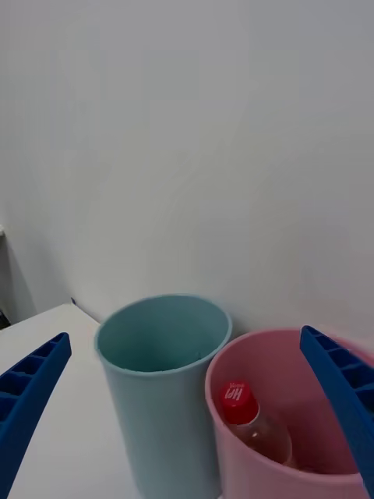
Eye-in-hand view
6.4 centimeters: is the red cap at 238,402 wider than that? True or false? false
